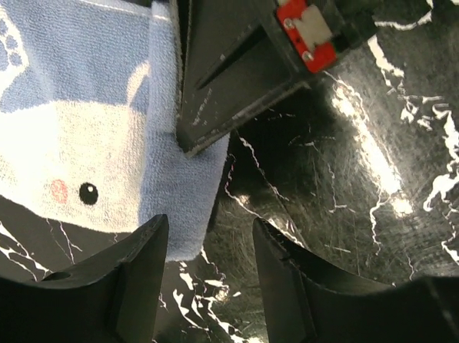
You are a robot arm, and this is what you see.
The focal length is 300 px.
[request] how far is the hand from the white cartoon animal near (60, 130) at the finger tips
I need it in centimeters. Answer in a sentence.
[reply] Distance is 10.4 centimetres.
